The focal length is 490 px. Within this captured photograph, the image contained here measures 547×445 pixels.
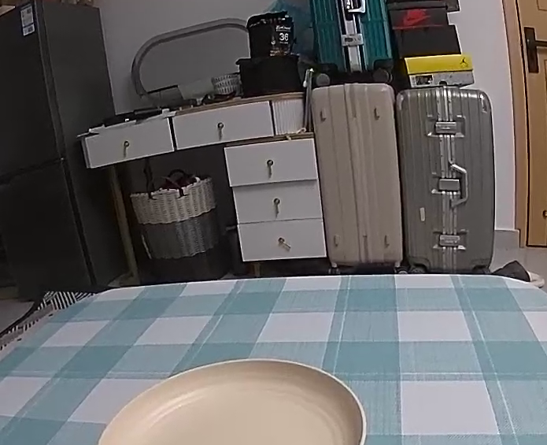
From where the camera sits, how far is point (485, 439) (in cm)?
30.4

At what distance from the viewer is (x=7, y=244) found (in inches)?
86.26

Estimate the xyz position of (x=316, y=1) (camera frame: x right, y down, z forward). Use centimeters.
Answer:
(15.7, -85.4, 170.2)

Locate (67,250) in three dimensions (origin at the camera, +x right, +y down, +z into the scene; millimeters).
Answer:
(-947, 84, 2108)

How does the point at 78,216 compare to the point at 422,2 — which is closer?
the point at 422,2

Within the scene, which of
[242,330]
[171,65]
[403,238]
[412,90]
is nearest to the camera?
[242,330]

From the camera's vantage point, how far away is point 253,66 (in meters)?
1.83

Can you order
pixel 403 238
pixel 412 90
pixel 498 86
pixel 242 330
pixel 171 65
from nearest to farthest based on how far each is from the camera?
pixel 242 330, pixel 412 90, pixel 403 238, pixel 498 86, pixel 171 65

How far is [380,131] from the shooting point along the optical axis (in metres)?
1.71

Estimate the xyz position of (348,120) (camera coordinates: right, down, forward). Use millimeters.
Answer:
(265, -382, 1730)

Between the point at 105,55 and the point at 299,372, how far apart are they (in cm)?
237.7

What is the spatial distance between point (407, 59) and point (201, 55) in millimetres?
953

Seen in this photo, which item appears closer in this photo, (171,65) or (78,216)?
(78,216)

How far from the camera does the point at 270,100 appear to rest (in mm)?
1815

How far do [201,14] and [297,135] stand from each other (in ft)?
2.97

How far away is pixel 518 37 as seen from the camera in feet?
6.31

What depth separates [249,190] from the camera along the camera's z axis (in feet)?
6.22

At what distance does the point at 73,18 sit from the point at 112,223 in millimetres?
1061

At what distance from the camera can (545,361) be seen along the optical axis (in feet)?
1.30

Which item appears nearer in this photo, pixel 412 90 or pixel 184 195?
pixel 412 90

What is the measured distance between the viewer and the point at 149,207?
1.96m

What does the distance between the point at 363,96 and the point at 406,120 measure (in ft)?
0.57

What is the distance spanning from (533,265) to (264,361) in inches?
72.70
